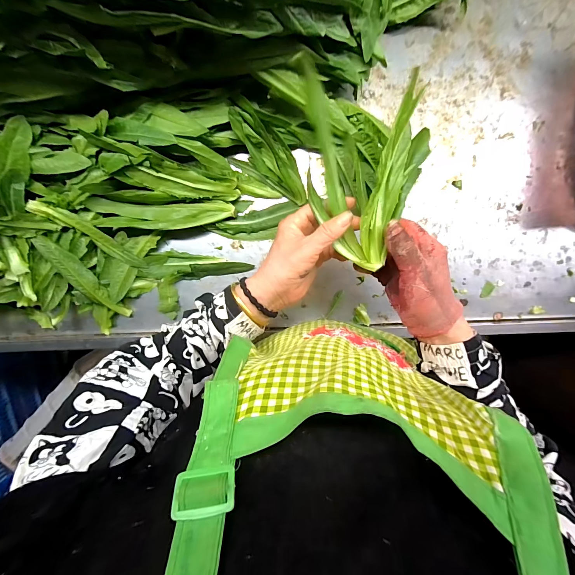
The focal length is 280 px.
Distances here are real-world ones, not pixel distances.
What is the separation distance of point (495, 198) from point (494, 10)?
278 millimetres

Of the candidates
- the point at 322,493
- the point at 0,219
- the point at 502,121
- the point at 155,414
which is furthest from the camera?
the point at 502,121

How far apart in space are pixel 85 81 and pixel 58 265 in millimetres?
245

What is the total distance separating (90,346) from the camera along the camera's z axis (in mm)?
475

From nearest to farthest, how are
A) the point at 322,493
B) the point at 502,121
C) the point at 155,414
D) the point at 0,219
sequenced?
the point at 322,493 < the point at 155,414 < the point at 0,219 < the point at 502,121

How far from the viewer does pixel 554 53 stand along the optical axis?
442 mm

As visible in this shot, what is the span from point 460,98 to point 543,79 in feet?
0.457

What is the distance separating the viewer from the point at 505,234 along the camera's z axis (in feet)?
1.572

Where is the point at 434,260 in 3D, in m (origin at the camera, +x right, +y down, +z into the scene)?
(0.153, -0.028, 0.295)

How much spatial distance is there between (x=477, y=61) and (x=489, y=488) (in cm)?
57.2

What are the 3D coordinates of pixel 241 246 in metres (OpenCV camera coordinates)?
(-0.077, -0.067, 0.468)

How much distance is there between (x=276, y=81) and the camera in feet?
1.184

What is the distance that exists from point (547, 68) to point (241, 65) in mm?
482

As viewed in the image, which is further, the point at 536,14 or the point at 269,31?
the point at 536,14

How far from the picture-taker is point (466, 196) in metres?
0.468

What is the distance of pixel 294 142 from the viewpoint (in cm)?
43.0

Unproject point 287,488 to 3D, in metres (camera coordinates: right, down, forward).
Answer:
(0.000, 0.113, 0.160)

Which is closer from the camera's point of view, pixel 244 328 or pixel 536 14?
pixel 244 328

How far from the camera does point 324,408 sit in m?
0.160

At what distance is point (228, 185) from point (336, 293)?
0.800 ft

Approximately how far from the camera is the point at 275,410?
0.186m

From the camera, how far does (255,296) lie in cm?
31.0

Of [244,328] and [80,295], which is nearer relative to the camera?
[244,328]
